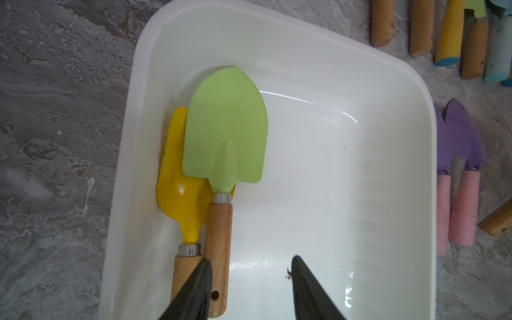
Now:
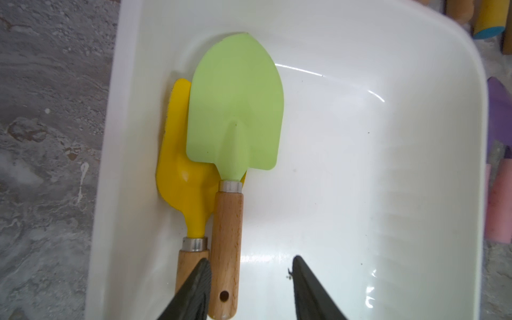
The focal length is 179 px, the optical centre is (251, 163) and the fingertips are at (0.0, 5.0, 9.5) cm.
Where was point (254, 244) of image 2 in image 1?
[243, 249]
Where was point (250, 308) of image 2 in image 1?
[239, 308]
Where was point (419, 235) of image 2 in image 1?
[388, 240]
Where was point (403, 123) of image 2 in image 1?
[372, 141]
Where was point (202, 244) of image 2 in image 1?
[195, 250]
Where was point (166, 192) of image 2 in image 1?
[164, 204]
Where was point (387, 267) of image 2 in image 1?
[363, 269]
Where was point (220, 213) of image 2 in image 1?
[212, 222]
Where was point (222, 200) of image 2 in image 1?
[213, 211]
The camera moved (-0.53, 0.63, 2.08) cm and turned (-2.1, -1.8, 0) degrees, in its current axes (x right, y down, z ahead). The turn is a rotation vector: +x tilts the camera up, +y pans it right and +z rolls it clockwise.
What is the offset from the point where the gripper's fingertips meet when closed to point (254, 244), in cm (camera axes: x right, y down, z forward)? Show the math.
In image 1: (243, 249)
Lens distortion: small
Without the rotation = (243, 249) rotated by (2.1, 1.8, 0) degrees = (249, 241)
Shift in x = 249 - 254 = -5 px, too small to triangulate
Depth: about 15.8 cm
Right of the camera: about 0.3 cm
Down from the camera: about 6.6 cm
From the fingertips = (right, down, depth) - fingertips = (0.3, 6.6, 15.8) - (0.0, 5.0, 9.5) = (0.3, 1.6, 6.3) cm
If I closed now, would that point be between the fingertips? no
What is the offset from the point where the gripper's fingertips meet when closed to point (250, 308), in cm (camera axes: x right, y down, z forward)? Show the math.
In image 1: (239, 308)
Lens distortion: small
Without the rotation = (239, 308) rotated by (2.1, 1.8, 0) degrees = (245, 297)
Shift in y = 297 - 308 = -11 px
Pixels from centre = 297 - 163 = 134 px
Depth = (focal length * move down - pixels from centre * move ahead) / shift = (179 * 0.63 - 134 * 2.08) / (-11) = (112.77 - 278.72) / (-11) = -165.95 / (-11) = 15.1 cm
Right of the camera: about -0.1 cm
Down from the camera: about 11.4 cm
From the fingertips = (right, down, depth) - fingertips = (-0.1, 11.4, 15.1) - (0.0, 5.0, 9.5) = (-0.1, 6.4, 5.6) cm
If I closed now, would that point be between the fingertips? no
